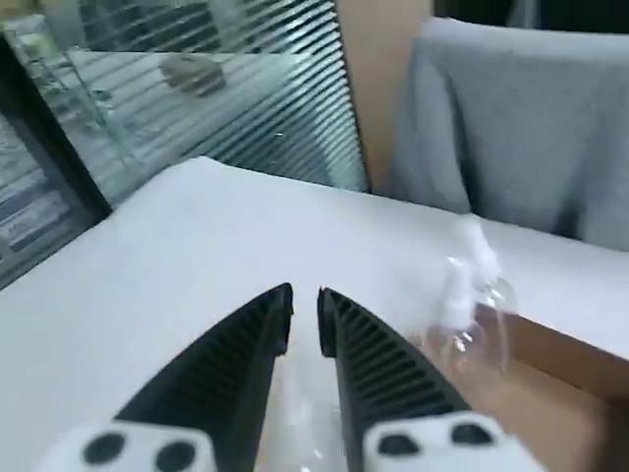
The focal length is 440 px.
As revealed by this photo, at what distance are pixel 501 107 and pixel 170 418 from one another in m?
0.456

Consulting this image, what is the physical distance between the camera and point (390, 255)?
49.2cm

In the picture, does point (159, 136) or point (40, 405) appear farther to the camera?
point (159, 136)

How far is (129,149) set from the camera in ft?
2.718

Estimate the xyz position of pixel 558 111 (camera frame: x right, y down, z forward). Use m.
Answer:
(0.219, -0.116, 0.415)

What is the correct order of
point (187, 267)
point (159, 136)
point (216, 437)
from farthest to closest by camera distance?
1. point (159, 136)
2. point (187, 267)
3. point (216, 437)

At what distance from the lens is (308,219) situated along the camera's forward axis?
0.572m

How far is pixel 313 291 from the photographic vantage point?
1.534ft

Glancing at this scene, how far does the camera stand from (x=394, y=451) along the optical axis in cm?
7.4

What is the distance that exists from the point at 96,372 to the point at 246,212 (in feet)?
0.876

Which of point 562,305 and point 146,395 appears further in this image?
point 562,305

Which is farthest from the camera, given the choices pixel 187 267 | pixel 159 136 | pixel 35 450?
pixel 159 136

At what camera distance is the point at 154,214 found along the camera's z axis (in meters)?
0.637

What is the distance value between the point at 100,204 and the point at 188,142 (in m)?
0.234

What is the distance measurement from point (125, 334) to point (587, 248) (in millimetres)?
488

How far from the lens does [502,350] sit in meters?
0.381

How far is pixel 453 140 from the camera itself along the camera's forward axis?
508 mm

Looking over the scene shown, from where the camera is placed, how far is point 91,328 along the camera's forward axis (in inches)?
18.88

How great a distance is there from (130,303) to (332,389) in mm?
263

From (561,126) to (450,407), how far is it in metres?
0.413

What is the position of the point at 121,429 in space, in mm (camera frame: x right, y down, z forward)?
(-34, 32, 75)

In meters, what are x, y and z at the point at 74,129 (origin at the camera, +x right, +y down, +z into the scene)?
(-0.418, -0.180, 0.747)

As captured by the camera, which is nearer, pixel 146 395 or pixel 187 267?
pixel 146 395
